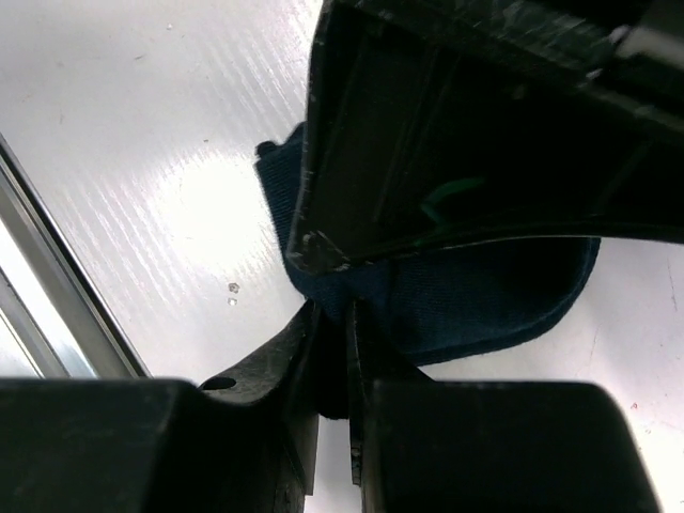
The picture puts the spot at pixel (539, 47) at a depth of 6.1 centimeters.
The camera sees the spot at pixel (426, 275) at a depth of 14.5 centimeters.
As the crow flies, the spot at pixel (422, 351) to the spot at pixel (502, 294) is 3.4 centimeters.
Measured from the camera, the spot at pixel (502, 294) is 14.1 centimeters away.
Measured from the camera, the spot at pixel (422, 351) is 14.9 centimeters away.
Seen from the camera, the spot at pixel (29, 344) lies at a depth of 15.6 centimeters.
